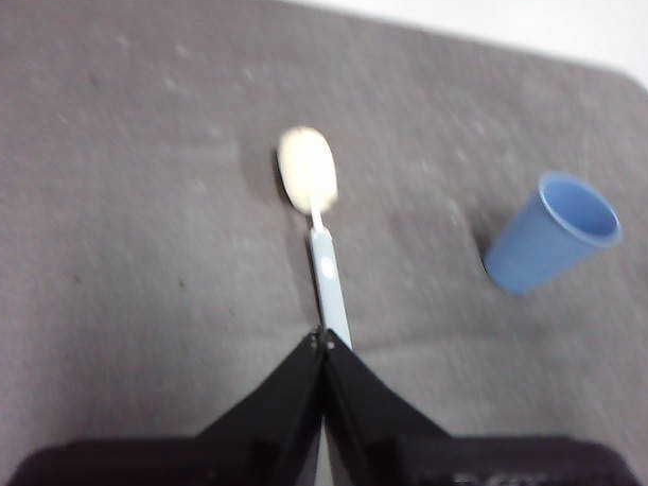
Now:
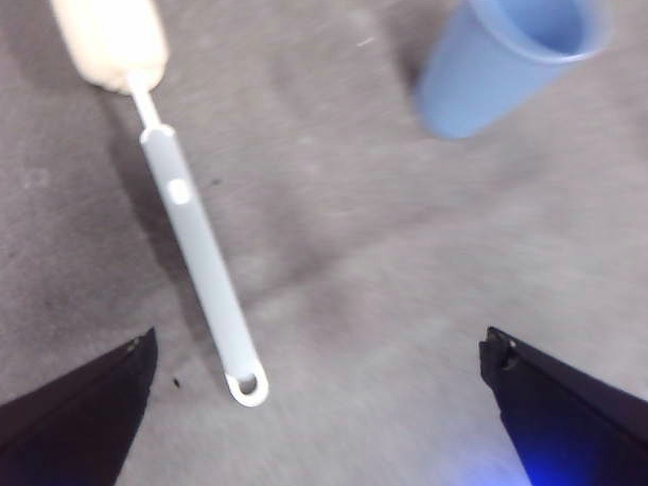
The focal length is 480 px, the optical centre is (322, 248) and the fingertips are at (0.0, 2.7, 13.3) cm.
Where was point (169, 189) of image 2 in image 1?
[321, 266]
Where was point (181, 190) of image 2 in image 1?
[329, 269]
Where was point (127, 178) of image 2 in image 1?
[293, 258]
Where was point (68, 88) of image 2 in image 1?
[270, 201]
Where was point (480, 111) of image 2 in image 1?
[533, 272]
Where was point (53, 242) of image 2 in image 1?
[244, 281]
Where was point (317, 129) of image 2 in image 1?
[415, 262]
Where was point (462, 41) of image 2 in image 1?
[526, 222]
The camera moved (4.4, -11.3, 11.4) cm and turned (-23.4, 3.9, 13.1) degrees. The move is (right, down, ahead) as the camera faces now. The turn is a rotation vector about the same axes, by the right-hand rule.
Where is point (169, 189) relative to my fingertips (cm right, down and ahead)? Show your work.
Same point in image 1: (321, 266)
Lens distortion: small
With the camera's turn undone = (321, 266) rotated by (23.4, -3.9, -13.1) degrees = (268, 67)
Shift in y = 67 - 189 = -122 px
Pixels from centre = 67 - 248 = -181 px
Depth = (focal length * move down - pixels from centre * move ahead) / shift = (480 * (-11.3) - (-181) * 11.4) / (-122) = (-5424 - (-2063.4)) / (-122) = -3360.6 / (-122) = 27.5 cm
Right of the camera = (x - centre x) * depth / focal length = (169 - 322) * 27.5 / 480 = -8.8 cm
Down from the camera = (y - centre y) * depth / focal length = (189 - 248) * 27.5 / 480 = -3.4 cm
From the fingertips = (right, down, depth) - fingertips = (-8.8, -3.4, 27.5) - (0.0, 2.7, 13.3) = (-8.8, -6.1, 14.2) cm
Would closing now pinch that exact spot? no
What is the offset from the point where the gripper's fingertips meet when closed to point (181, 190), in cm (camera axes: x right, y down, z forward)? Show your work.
Same point in image 1: (329, 269)
Lens distortion: small
With the camera's turn undone = (329, 269) rotated by (23.4, -3.9, -13.1) degrees = (277, 68)
Shift in y = 68 - 190 = -122 px
Pixels from centre = 68 - 248 = -180 px
Depth = (focal length * move down - pixels from centre * move ahead) / shift = (480 * (-11.3) - (-180) * 11.4) / (-122) = (-5424 - (-2052)) / (-122) = -3372 / (-122) = 27.6 cm
Right of the camera = (x - centre x) * depth / focal length = (181 - 322) * 27.6 / 480 = -8.1 cm
Down from the camera = (y - centre y) * depth / focal length = (190 - 248) * 27.6 / 480 = -3.3 cm
From the fingertips = (right, down, depth) - fingertips = (-8.1, -3.3, 27.6) - (0.0, 2.7, 13.3) = (-8.1, -6.0, 14.3) cm
Would closing now pinch that exact spot? no
